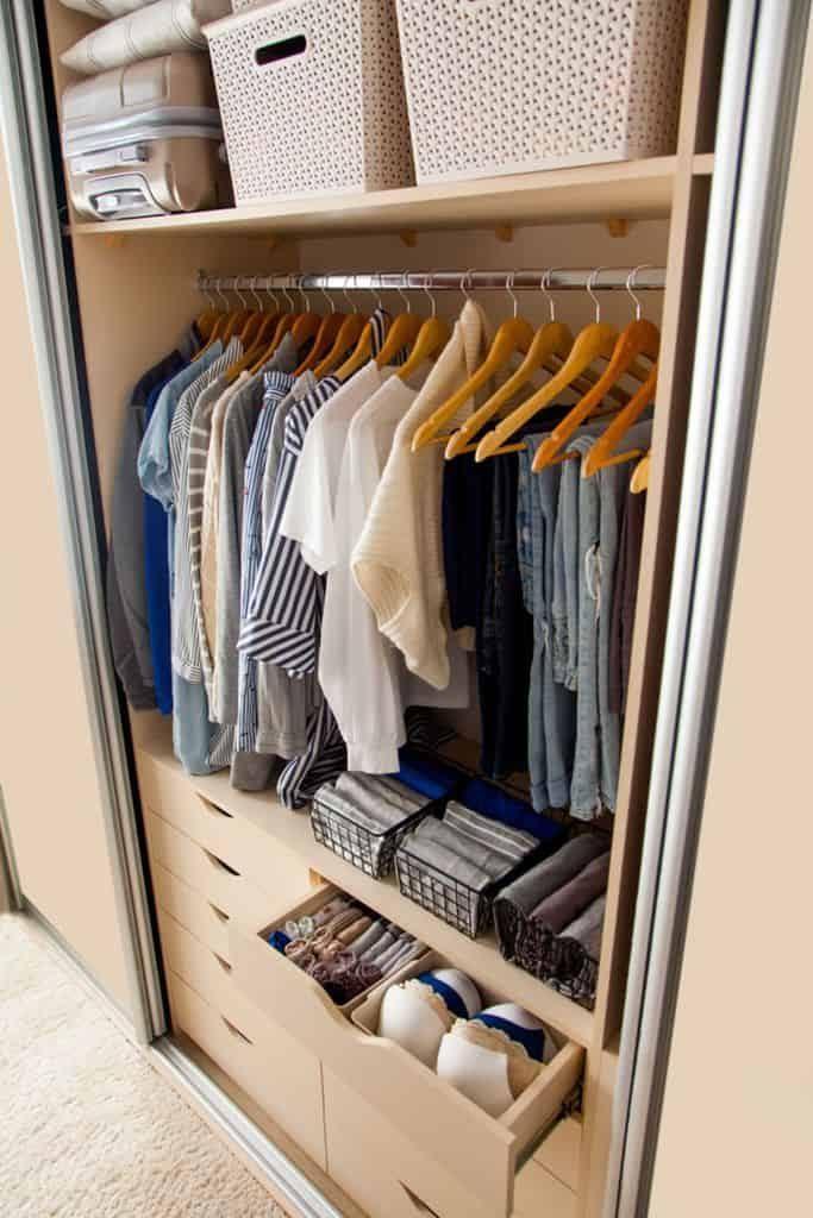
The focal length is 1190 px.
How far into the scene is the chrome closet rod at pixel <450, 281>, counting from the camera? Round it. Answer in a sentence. The z-distance from the camera to the chrome closet rod at pixel <450, 281> is 92 inches.
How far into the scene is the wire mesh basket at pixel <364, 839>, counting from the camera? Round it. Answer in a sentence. The z-distance from the camera to the wire mesh basket at pixel <364, 839> is 102 inches.
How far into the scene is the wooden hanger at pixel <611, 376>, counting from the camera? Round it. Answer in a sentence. The z-distance from the camera to the wooden hanger at pixel <611, 376> is 82 inches.
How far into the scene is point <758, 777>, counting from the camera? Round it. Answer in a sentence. The z-distance from the camera to point <758, 777> is 66 inches.
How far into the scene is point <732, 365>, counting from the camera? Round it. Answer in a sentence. The z-distance from the camera to point <732, 365> is 66 inches.
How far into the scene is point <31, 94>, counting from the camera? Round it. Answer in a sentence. The z-distance from the camera to point <31, 94> is 102 inches.
